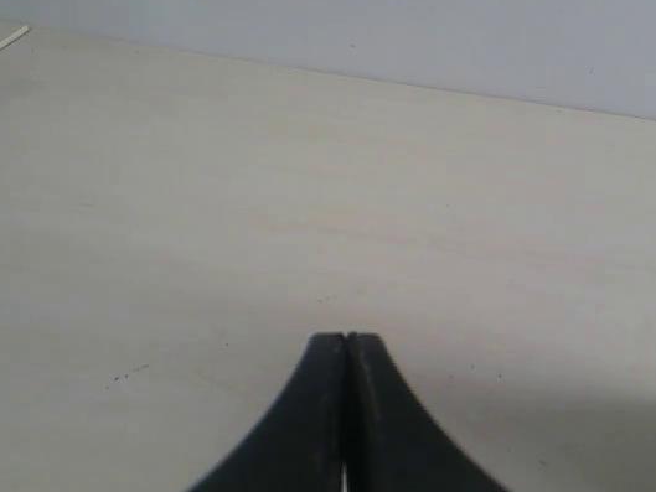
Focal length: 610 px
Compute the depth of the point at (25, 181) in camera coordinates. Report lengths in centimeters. Around 45.0cm.
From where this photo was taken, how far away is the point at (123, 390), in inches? Estimated at 12.7in.
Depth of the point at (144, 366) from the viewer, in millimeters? Depth: 335mm.
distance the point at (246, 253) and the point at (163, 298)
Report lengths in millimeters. Estimated: 64mm.
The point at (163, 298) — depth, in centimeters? The depth is 37.4cm.
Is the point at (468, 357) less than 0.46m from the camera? yes
